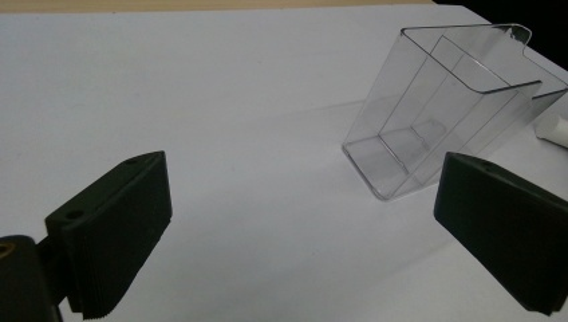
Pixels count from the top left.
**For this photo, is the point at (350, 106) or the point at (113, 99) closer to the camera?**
The point at (113, 99)

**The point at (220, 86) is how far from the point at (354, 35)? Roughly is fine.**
21 cm

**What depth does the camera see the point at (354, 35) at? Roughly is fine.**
37 cm

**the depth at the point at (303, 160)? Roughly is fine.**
23 cm

